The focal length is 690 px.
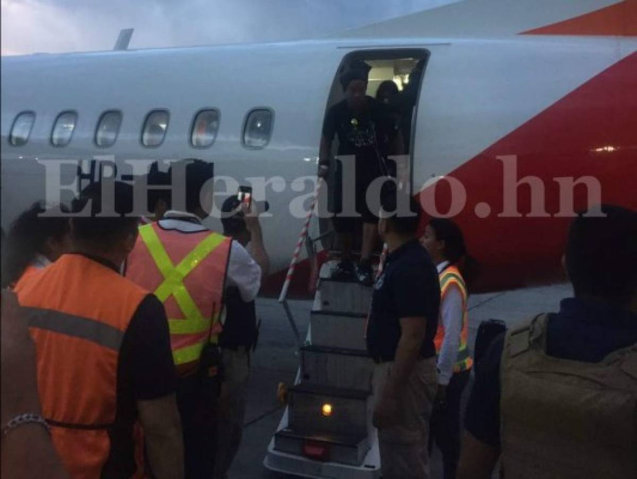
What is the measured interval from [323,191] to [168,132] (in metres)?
2.10

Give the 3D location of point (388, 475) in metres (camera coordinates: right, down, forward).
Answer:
(0.38, 1.28, 3.79)

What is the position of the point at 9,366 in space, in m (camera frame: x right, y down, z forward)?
(-0.55, 0.23, 1.24)

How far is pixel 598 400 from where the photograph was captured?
1745 mm

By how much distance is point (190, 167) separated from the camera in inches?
151

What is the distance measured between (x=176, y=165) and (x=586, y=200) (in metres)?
3.56

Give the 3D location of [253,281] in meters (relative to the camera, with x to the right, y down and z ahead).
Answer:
(-0.34, 0.22, 3.60)

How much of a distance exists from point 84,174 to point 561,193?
212 inches

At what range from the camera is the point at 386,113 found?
6332mm

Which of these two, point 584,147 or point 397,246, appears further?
point 584,147

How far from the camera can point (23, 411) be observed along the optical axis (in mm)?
1310

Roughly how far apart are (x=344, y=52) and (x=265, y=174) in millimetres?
1530

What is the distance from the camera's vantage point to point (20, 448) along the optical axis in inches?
51.6

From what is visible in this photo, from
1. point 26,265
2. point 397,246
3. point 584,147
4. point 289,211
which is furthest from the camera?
point 289,211

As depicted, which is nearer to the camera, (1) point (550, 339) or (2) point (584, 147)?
(1) point (550, 339)

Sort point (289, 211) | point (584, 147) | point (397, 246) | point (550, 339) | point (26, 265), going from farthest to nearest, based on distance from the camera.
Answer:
point (289, 211), point (584, 147), point (397, 246), point (26, 265), point (550, 339)

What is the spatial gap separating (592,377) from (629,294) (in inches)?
13.1

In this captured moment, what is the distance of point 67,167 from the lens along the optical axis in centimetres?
871

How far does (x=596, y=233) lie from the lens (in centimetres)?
201

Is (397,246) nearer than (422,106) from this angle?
Yes

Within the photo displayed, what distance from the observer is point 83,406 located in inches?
86.0

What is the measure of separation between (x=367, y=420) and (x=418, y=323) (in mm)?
1575

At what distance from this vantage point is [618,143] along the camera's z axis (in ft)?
18.8
